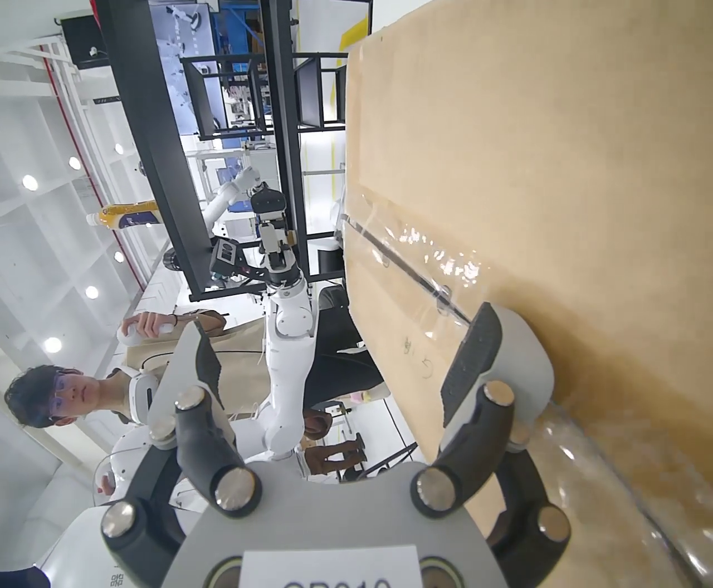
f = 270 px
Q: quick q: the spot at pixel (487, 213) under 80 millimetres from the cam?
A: No.
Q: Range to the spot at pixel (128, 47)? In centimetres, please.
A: Roughly 51.4 centimetres.
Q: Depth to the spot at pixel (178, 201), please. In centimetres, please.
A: Roughly 70.6 centimetres.
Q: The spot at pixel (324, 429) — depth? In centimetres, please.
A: Roughly 129.7 centimetres.
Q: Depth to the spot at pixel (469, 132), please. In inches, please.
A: Roughly 4.0 inches.
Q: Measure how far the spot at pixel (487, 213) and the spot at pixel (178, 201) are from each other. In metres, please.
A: Roughly 0.822 metres.
